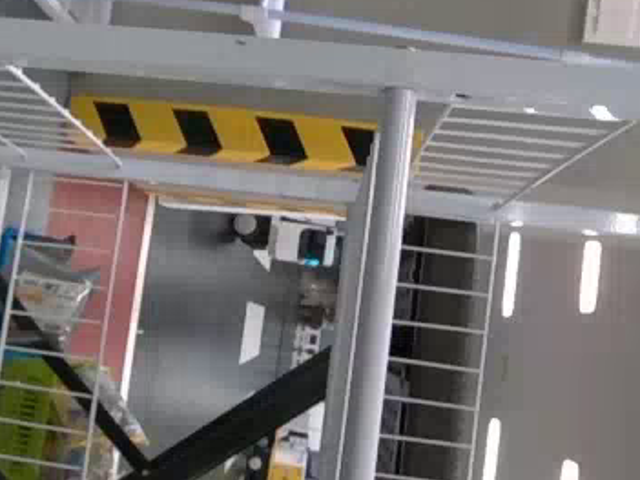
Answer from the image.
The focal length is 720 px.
I'd like to know the distance between the point at column 312, row 52 and the point at column 360, row 62. Report lengths in cm. Format: JSON
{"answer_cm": 2}
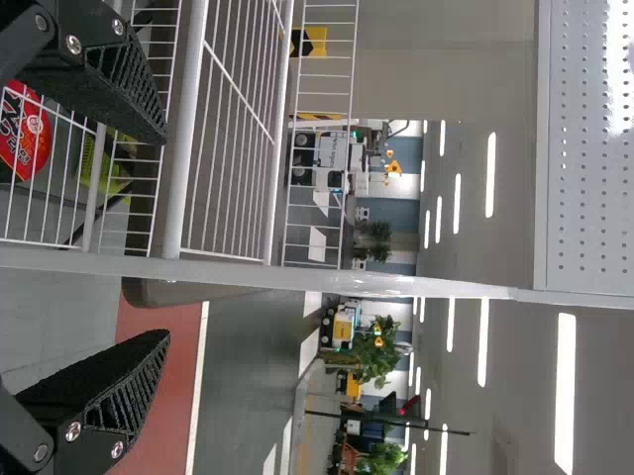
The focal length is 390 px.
I'd like to know the distance between the point at column 444, row 76 and the point at column 617, row 246. Report lengths in cm. Format: JSON
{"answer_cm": 153}
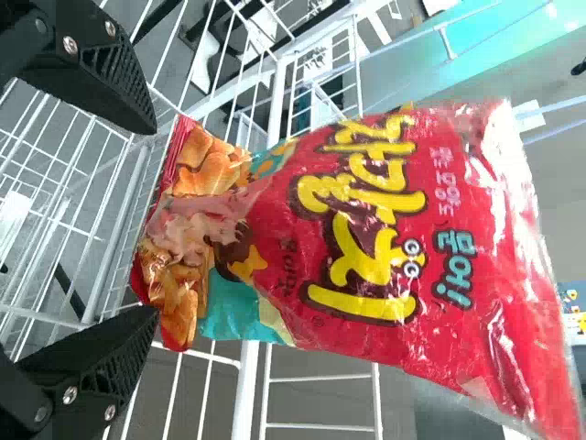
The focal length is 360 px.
I'd like to know the distance between the point at column 153, row 255 and the point at column 523, row 77. Report lengths in cm. Format: JSON
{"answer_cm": 161}
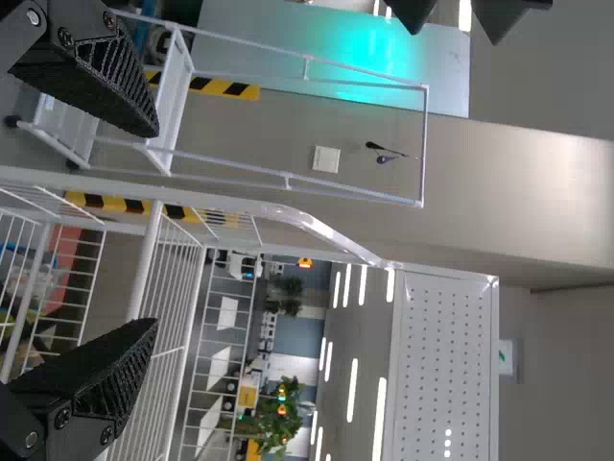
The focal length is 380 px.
I'd like to know the distance between the point at column 554, row 284 and the point at column 129, row 27. Report lengths in cm. Format: JSON
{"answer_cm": 274}
